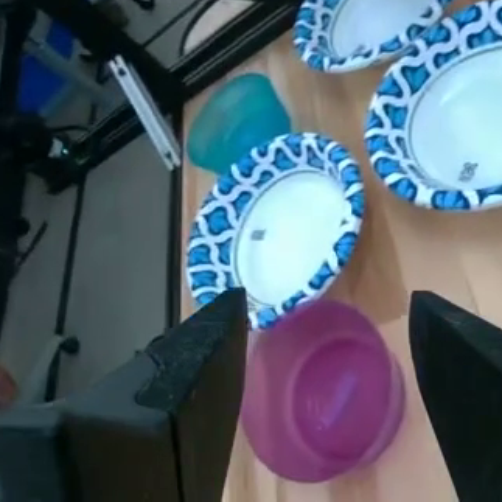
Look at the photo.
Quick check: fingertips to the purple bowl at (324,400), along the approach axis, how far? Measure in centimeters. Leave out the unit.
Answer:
20.2
